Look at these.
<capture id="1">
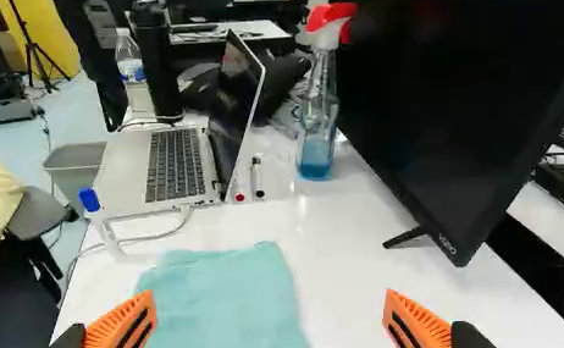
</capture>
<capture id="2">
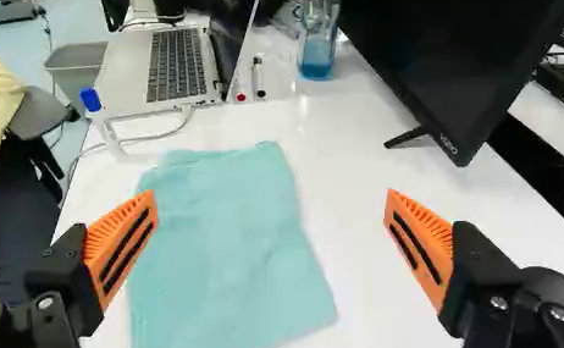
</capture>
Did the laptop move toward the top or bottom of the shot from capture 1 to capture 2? Top.
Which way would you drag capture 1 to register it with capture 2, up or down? Up.
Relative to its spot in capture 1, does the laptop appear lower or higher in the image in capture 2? Higher.
